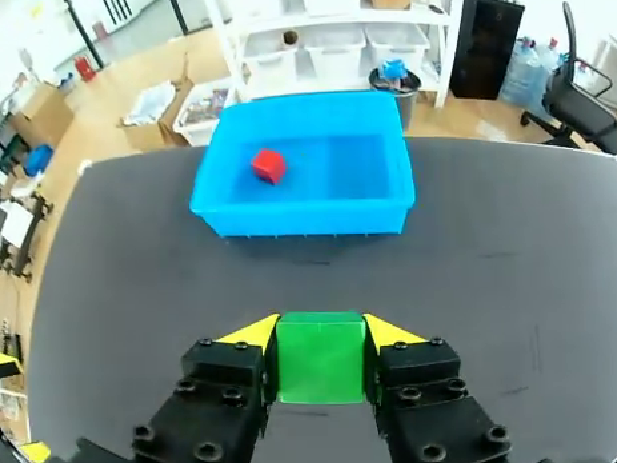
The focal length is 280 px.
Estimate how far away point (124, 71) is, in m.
2.192
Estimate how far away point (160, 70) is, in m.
2.002
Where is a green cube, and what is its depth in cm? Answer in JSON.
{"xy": [320, 360], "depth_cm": 10.2}
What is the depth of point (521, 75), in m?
1.259
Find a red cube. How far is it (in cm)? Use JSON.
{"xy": [267, 166], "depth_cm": 33.0}
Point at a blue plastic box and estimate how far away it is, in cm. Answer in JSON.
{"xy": [297, 216], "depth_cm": 27.4}
